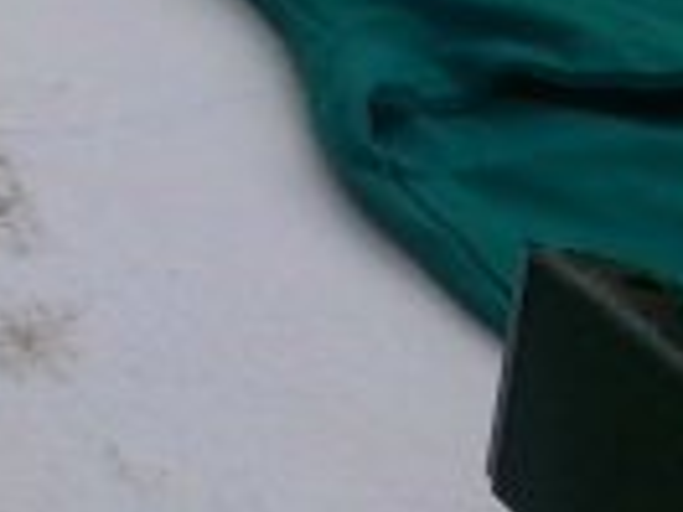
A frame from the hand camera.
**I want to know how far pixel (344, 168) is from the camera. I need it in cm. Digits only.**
22.4

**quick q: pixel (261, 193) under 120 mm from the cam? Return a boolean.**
False

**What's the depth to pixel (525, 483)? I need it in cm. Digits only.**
11.2

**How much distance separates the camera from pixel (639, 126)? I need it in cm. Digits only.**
24.8

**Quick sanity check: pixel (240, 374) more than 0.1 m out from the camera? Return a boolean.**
True

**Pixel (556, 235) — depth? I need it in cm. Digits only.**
22.1

